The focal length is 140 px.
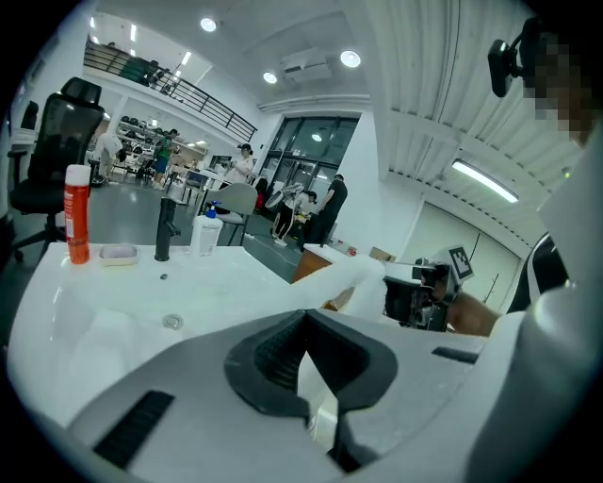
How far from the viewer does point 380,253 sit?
10.318ft

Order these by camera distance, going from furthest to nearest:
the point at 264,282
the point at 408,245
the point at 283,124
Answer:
the point at 283,124 → the point at 408,245 → the point at 264,282

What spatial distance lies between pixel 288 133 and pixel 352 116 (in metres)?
2.566

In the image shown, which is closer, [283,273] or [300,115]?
[283,273]

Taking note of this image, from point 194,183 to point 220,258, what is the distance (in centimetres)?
280.7

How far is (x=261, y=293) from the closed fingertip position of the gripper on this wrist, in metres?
0.340

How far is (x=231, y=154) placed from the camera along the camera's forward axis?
520.4 centimetres

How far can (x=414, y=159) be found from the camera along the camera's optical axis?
85.06 inches

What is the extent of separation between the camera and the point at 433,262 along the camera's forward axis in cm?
20.0

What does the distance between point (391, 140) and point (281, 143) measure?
15.042 feet

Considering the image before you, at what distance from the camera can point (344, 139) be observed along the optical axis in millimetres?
3990

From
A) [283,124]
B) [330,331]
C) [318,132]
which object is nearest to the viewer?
[330,331]

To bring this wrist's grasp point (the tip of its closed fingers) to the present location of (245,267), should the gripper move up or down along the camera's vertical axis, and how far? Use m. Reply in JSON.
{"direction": "down", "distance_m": 0.053}

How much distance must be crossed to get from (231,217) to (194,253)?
1.111 metres

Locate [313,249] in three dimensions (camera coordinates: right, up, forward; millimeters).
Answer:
(98, -97, 1348)

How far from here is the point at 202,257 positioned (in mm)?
402

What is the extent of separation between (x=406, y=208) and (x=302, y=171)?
135.23 inches

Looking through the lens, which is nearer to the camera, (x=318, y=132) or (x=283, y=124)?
(x=318, y=132)

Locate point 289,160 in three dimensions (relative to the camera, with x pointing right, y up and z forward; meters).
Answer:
(-0.495, 2.944, 4.936)

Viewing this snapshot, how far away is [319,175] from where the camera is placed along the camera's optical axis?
4.367 m

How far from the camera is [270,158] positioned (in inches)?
209.61

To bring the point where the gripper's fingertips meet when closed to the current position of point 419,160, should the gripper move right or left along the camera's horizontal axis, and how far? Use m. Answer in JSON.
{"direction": "right", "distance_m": 2.245}

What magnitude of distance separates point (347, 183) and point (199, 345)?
4089 mm

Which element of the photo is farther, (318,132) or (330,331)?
(318,132)

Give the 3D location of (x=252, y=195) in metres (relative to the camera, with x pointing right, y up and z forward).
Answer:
(-0.472, 0.405, 1.250)

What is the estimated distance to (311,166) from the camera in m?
4.526

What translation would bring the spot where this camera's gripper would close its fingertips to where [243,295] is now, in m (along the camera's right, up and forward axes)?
(-0.174, -0.105, 0.258)
